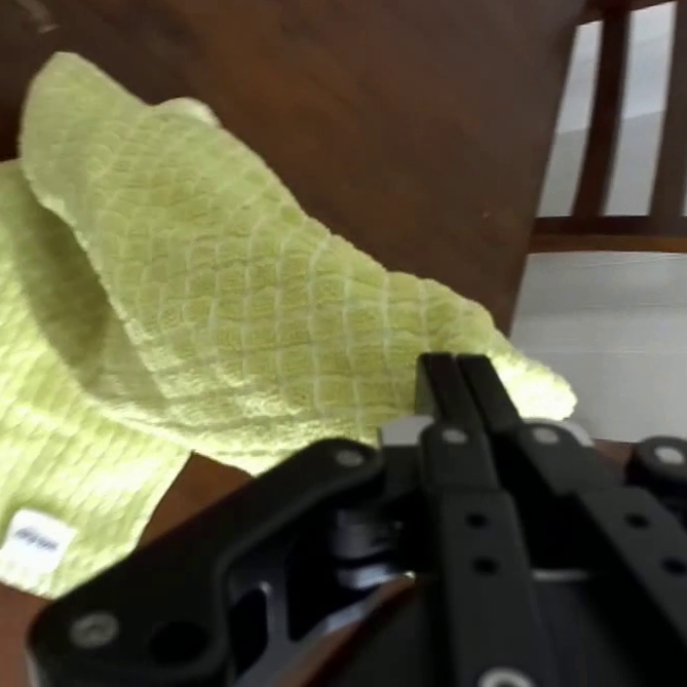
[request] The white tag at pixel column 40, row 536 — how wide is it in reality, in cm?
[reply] 3.1 cm
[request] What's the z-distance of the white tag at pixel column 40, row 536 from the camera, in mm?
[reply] 383 mm
